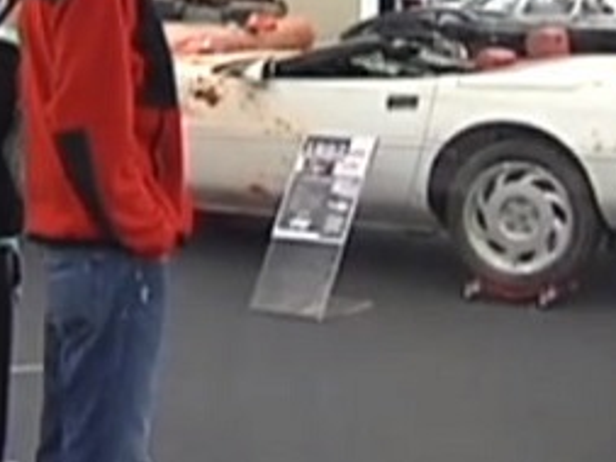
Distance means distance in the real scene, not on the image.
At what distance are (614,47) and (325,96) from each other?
6.22ft

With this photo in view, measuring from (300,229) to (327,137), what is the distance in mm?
424

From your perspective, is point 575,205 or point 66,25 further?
point 575,205

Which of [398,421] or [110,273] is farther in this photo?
[398,421]

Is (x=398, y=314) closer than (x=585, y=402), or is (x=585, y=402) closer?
(x=585, y=402)

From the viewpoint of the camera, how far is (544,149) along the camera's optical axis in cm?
782

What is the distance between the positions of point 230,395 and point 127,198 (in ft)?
9.95

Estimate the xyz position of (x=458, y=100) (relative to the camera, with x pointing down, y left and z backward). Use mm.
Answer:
(-508, -589, -8010)

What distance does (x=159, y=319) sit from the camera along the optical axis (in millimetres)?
3685

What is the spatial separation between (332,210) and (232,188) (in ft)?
2.60

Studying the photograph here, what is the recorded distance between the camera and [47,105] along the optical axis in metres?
3.54

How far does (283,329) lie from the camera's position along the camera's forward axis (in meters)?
7.54

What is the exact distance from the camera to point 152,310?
3648 mm

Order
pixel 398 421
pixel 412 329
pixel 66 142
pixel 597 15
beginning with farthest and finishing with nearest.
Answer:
pixel 597 15 → pixel 412 329 → pixel 398 421 → pixel 66 142

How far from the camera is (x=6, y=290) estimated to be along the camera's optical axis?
14.0 feet

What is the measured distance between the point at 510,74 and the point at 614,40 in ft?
6.12

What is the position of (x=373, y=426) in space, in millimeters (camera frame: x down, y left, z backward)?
(576, -193, -6032)

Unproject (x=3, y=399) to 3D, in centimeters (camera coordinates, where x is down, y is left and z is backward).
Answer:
(36, 64, -434)

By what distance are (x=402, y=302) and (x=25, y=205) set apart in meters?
4.33

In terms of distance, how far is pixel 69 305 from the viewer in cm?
359

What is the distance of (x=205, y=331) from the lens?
24.7 feet

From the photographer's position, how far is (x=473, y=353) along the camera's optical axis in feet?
23.2

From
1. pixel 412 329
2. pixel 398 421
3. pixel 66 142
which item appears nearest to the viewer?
pixel 66 142
